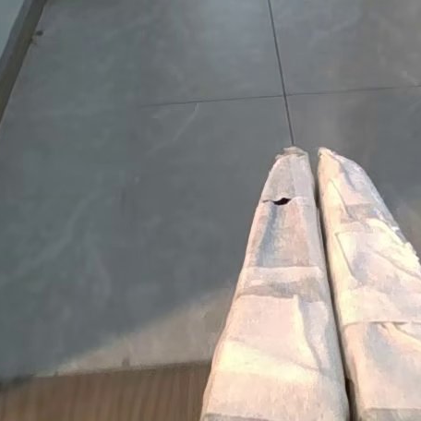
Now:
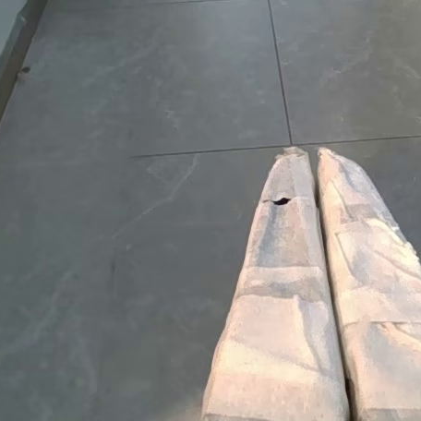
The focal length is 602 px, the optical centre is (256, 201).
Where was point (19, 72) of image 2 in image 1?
[33, 35]
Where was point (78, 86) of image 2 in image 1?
[87, 47]
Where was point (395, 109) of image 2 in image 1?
[380, 64]
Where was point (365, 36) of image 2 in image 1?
[353, 3]
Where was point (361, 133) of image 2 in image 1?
[348, 85]
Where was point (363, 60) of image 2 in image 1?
[351, 23]
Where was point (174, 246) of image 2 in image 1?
[179, 178]
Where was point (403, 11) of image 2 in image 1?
out of view
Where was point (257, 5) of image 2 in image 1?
out of view
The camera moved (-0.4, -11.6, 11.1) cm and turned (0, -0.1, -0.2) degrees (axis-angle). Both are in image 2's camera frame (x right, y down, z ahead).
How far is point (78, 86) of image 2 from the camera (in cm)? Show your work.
Match in image 1: (87, 47)
Lens distortion: small
Corrected for the turn = (87, 47) rotated by (0, 0.1, 0.2) degrees = (89, 46)
Parallax in y = 46 - 86 = -40 px
Pixels from centre = 46 - 201 = -155 px
Depth = (focal length * move down - pixels from centre * move ahead) / parallax = (602 * (-11.6) - (-155) * 11.1) / (-40) = (-6983.2 - (-1720.5)) / (-40) = -5262.7 / (-40) = 131.6 cm
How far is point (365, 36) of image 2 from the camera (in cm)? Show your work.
Match in image 1: (353, 3)
Lens distortion: small
Corrected for the turn = (353, 3) rotated by (0, 0.1, 0.2) degrees = (355, 3)
Parallax in y = 3 - 36 = -33 px
Pixels from centre = 3 - 201 = -198 px
Depth = (focal length * move down - pixels from centre * move ahead) / parallax = (602 * (-11.6) - (-198) * 11.1) / (-33) = (-6983.2 - (-2197.8)) / (-33) = -4785.4 / (-33) = 145.0 cm
